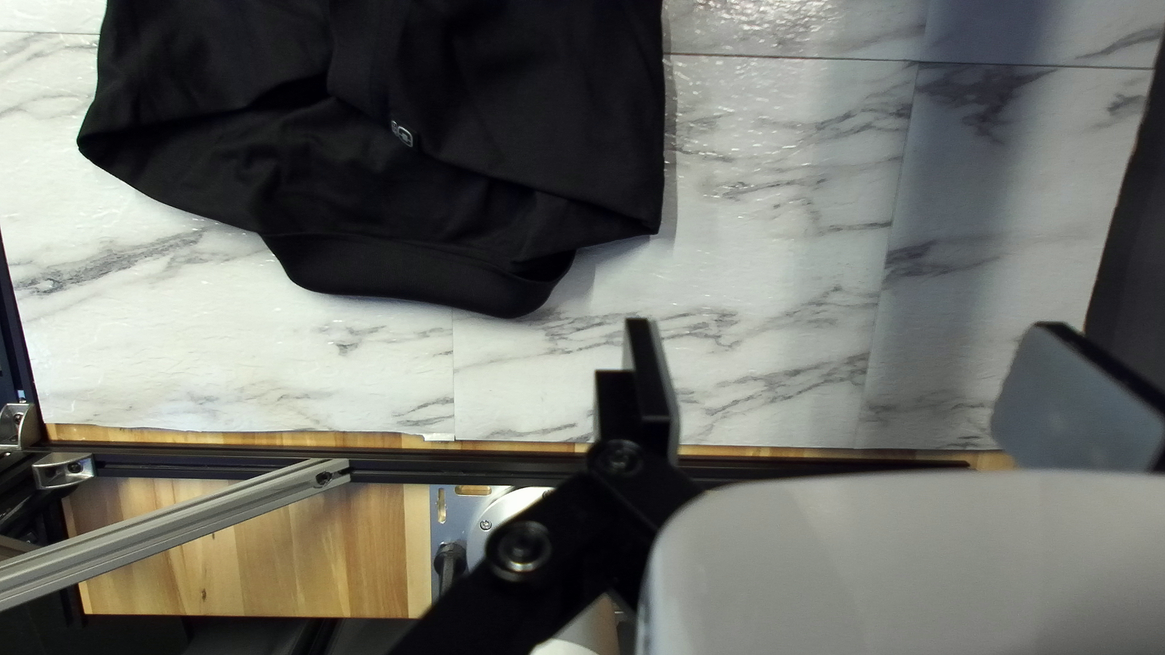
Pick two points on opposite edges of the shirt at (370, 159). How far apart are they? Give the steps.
Physical size ~ 36.1 cm
Endpoints: (88, 159), (664, 159)
Size in the image = 664 - 88 = 576 px
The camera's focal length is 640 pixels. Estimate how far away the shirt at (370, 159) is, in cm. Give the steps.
Depth = focal length * physical size / size in the image = 640 * 36.1 / 576 = 40.1 cm
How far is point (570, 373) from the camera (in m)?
0.471
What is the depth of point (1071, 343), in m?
0.128
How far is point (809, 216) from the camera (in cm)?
44.4
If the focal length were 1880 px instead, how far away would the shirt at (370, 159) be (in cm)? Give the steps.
Depth = focal length * physical size / size in the image = 1880 * 36.1 / 576 = 117.8 cm
